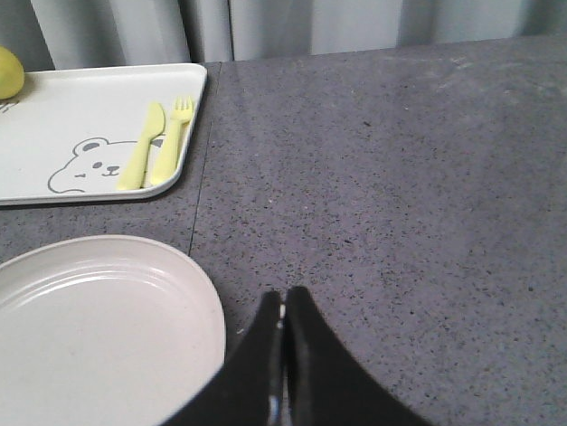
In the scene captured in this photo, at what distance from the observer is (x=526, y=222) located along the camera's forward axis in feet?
1.159

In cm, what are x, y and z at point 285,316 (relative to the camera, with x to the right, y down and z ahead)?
(0.0, 2.2, 9.7)

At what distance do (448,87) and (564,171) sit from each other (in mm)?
178

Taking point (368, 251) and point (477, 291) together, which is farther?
point (368, 251)

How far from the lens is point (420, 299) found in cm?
30.4

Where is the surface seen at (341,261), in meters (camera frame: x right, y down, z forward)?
(0.043, 0.036, 0.334)

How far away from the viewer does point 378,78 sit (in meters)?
0.553

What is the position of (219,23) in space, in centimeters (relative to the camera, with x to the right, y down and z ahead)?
(-8.5, -25.3, 58.9)

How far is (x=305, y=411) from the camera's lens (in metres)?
0.066

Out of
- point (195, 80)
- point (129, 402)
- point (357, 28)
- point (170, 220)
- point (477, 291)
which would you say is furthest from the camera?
point (357, 28)

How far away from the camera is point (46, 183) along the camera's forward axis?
422 mm

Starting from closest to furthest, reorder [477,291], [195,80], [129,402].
[129,402] < [477,291] < [195,80]

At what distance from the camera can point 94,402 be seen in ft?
0.869

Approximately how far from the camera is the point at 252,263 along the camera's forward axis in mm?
339

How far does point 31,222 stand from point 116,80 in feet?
0.868

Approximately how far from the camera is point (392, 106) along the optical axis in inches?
19.70

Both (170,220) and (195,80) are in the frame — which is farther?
(195,80)

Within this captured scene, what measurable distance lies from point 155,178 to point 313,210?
14.9 cm

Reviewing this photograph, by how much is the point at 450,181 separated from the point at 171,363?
0.903 ft

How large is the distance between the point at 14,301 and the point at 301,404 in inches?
12.32

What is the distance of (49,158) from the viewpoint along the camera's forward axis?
45.2 centimetres

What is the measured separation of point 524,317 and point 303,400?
0.270m
